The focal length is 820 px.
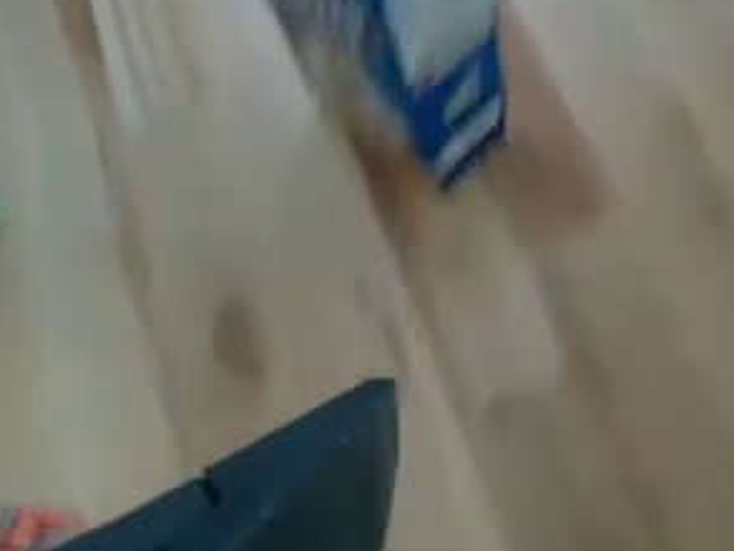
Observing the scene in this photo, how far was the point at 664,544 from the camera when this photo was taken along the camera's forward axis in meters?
0.255

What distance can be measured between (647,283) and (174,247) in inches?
7.25

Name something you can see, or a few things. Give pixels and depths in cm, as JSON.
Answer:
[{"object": "blue box", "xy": [380, 8], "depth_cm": 23.0}]

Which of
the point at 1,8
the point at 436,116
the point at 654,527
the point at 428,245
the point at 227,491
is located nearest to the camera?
the point at 227,491

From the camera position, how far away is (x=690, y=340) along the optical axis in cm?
27.8

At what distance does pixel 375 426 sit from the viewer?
0.096 metres

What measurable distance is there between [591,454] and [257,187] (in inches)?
6.66

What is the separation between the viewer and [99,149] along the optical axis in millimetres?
367

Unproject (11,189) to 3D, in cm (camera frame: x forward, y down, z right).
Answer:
(36.8, -3.5, -14.3)

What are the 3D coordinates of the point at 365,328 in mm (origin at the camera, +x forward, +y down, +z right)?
(309, 19, 1)

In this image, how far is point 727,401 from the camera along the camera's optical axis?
0.876 feet

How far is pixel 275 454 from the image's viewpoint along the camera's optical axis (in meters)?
0.080

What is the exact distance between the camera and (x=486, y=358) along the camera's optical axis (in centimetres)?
29.4

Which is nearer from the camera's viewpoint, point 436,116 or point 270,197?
point 436,116

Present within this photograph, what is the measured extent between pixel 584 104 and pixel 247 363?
0.546 feet

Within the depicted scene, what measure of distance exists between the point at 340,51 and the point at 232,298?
0.107 m

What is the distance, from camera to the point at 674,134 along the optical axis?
310mm

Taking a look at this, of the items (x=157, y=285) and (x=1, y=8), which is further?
(x=1, y=8)
